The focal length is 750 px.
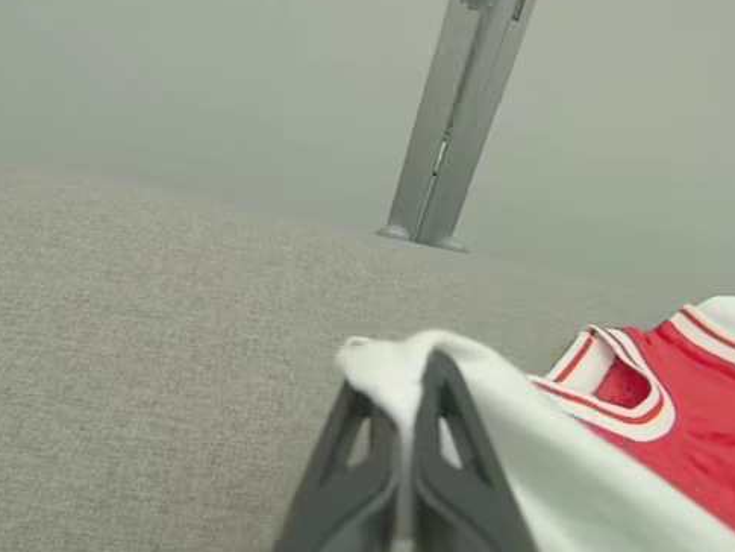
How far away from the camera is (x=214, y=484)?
24.5 cm

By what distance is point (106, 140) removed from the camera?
73.8cm

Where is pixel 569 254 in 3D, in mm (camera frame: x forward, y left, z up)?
(809, -221, 24)

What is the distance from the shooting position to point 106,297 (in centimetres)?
32.5

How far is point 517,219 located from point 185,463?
23.54 inches

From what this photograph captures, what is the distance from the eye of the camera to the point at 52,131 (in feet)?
2.40

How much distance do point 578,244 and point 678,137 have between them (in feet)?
0.48

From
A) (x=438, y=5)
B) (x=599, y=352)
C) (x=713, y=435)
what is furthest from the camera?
(x=438, y=5)

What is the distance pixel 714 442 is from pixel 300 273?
212mm

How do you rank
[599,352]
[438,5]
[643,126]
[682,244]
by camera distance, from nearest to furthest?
1. [599,352]
2. [438,5]
3. [643,126]
4. [682,244]

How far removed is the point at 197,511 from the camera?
235 millimetres

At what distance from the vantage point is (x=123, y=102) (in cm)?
72.2

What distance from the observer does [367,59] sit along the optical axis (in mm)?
710

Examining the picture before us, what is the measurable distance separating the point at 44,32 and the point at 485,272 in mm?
489

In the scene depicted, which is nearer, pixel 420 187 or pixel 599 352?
pixel 599 352

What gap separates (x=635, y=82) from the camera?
2.378 feet

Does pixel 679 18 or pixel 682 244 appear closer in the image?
pixel 679 18

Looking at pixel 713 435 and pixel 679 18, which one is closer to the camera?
pixel 713 435

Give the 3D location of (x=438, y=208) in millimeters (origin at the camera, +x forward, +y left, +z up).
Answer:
(785, -75, 71)

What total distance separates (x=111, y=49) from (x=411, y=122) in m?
0.29

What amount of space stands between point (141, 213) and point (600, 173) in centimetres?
51.6

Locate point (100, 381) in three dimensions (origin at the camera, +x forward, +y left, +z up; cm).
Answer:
(27.6, 10.0, -4.0)

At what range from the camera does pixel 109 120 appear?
28.67 inches
